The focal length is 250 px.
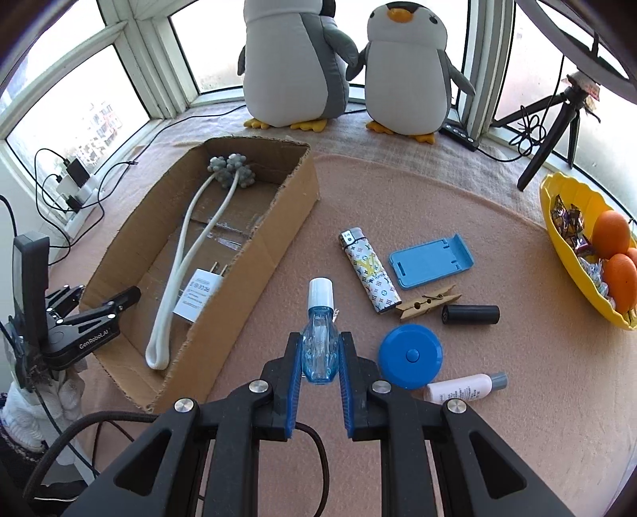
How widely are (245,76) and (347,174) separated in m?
0.257

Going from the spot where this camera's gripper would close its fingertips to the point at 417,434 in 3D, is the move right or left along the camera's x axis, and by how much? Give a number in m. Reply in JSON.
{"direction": "right", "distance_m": 0.027}

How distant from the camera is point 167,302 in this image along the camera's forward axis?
0.628 ft

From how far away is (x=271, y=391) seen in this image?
77 mm

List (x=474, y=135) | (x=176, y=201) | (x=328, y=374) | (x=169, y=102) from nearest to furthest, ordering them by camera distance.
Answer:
(x=328, y=374), (x=176, y=201), (x=474, y=135), (x=169, y=102)

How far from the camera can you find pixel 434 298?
18.3 centimetres

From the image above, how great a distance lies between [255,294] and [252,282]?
1.7 cm

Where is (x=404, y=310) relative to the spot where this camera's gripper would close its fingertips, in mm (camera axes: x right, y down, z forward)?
(65, -10, 53)

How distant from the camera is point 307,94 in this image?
28.4 centimetres

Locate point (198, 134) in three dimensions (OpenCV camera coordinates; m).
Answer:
(-0.244, -0.287, 0.392)

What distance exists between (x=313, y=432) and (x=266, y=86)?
1.404 feet

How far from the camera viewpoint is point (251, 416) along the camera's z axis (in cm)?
6.5

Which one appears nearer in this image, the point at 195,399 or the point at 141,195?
the point at 195,399

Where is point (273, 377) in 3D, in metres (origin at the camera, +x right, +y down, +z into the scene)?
(-0.018, 0.038, 0.087)

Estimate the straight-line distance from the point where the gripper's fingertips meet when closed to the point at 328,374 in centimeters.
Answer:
2.6

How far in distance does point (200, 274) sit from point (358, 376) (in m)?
0.167

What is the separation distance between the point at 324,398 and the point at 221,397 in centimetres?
8.6

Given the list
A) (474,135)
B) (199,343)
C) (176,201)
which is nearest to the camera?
(199,343)

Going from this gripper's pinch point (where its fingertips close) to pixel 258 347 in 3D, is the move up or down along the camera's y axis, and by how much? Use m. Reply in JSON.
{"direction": "down", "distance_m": 0.022}

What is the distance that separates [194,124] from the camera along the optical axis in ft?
1.395

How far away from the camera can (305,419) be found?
0.164 m

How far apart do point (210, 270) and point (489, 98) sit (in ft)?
1.462

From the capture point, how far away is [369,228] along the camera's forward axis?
9.15 inches

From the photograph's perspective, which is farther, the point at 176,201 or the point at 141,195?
the point at 141,195

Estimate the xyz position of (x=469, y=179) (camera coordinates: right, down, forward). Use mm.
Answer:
(191, -123, 253)

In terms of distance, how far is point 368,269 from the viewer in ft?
0.664
